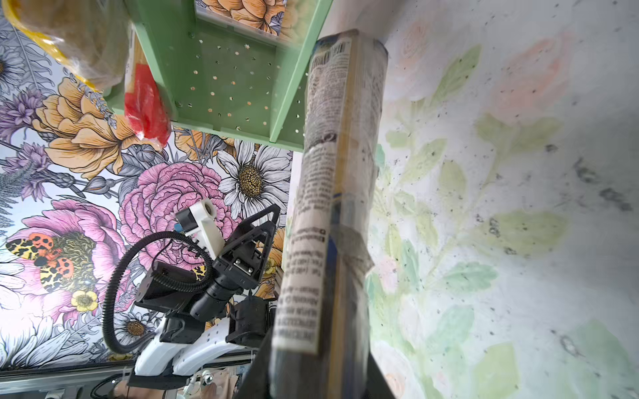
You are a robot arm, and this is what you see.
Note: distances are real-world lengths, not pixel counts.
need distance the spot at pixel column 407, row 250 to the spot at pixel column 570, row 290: 12.0 centimeters
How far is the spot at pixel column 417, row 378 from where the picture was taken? 20.6 centimeters
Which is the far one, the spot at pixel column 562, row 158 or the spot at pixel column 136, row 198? the spot at pixel column 136, row 198
